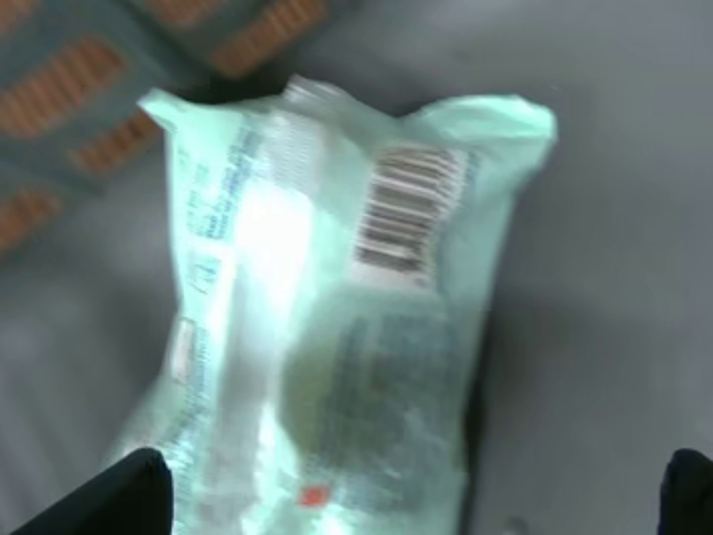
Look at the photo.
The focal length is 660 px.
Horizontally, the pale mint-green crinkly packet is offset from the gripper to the left.
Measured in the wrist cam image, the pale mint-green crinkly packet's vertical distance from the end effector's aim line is 2.7 cm up.
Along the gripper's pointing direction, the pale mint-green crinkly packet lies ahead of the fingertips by 4.4 cm.
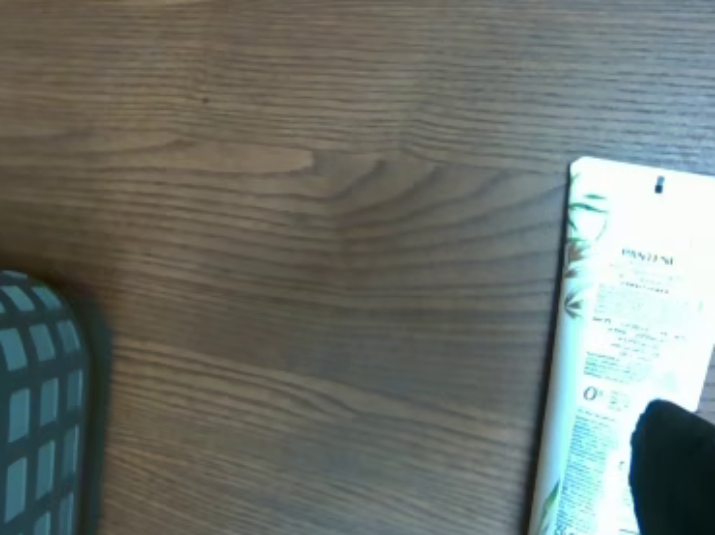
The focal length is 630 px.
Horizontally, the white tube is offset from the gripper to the right.
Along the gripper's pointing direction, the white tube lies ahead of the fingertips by 17.9 cm.
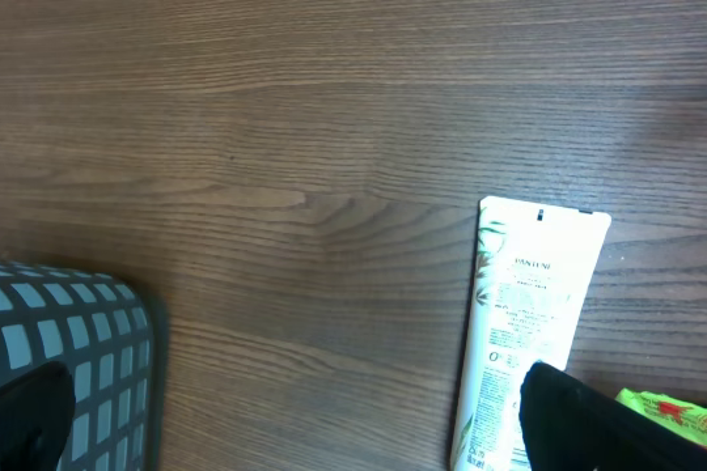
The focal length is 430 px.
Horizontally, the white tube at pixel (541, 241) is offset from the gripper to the right.
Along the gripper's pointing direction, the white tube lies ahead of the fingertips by 17.8 cm.
